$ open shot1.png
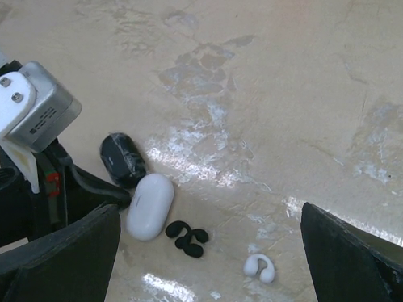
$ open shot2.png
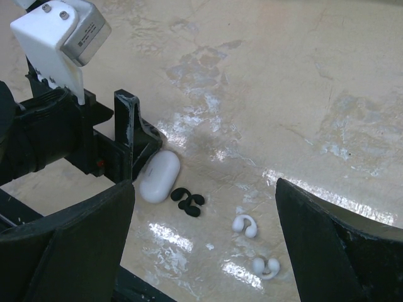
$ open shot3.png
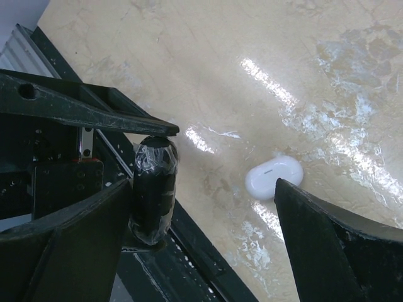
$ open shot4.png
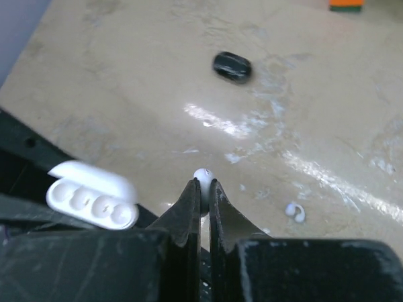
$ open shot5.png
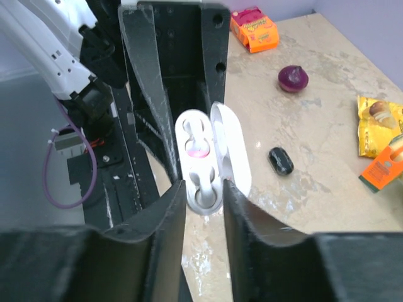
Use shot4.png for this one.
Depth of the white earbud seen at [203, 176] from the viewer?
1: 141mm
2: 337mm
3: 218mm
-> 1: 141mm
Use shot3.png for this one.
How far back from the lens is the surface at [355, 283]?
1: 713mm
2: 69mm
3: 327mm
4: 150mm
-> 2: 69mm
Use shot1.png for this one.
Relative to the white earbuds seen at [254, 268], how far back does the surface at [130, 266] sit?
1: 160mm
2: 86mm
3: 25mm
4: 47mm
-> 4: 47mm
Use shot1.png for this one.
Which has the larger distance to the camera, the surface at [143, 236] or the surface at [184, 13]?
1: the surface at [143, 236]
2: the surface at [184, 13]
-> 2: the surface at [184, 13]
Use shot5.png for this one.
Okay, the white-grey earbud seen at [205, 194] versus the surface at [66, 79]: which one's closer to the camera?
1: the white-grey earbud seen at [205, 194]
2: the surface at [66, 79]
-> 1: the white-grey earbud seen at [205, 194]
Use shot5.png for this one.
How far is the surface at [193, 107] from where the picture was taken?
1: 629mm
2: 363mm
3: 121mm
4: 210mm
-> 4: 210mm
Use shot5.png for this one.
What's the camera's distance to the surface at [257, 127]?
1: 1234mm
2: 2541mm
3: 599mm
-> 3: 599mm
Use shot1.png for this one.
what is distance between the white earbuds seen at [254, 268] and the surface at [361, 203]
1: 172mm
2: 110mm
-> 2: 110mm
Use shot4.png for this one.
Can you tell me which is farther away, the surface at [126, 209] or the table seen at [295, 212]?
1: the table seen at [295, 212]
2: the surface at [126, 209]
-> 1: the table seen at [295, 212]
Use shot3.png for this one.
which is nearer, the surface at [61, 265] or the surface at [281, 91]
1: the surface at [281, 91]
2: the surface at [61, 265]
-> 2: the surface at [61, 265]
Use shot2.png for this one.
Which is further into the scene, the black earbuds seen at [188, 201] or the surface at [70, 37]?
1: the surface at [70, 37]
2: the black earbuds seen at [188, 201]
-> 2: the black earbuds seen at [188, 201]
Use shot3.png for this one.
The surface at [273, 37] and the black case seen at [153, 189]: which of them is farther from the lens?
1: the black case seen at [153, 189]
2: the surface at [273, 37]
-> 2: the surface at [273, 37]
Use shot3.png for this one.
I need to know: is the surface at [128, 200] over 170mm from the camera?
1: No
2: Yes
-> 1: No
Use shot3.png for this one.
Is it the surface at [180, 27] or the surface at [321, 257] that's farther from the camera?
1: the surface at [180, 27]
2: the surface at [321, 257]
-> 1: the surface at [180, 27]
